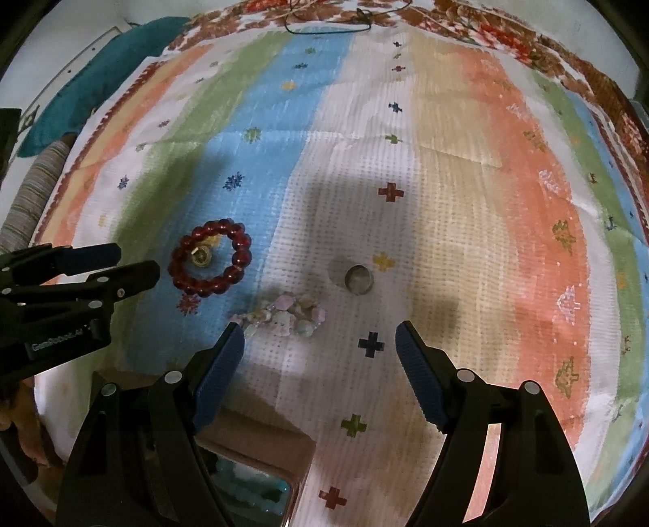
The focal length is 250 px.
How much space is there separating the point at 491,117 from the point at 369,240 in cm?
24.3

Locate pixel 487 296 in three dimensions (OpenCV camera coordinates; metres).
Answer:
(0.120, 0.023, 0.154)

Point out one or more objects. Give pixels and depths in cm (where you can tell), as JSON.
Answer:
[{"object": "pale pastel bead bracelet", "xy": [283, 316]}, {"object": "pink-walled box", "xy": [259, 450], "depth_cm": 9.4}, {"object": "silver ring", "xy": [359, 279]}, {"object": "red bracelet", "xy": [211, 257]}]

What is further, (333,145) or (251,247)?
(333,145)

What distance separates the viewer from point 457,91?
238 mm

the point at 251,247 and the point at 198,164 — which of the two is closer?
the point at 251,247

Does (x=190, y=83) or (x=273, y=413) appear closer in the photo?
(x=273, y=413)

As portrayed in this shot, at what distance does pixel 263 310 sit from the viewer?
6.65 inches

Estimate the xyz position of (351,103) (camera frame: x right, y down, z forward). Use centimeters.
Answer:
(3.0, -17.5, 23.0)

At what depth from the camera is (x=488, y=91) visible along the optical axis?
0.240 metres

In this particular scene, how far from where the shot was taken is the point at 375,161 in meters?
0.199

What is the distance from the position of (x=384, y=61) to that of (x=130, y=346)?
0.467 m

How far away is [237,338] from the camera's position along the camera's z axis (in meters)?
0.103

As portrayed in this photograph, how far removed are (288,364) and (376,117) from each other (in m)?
0.237

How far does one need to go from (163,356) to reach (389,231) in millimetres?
205

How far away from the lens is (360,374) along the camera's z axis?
14.7 cm

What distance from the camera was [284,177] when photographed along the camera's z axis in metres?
0.204

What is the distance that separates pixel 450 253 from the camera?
6.58 inches
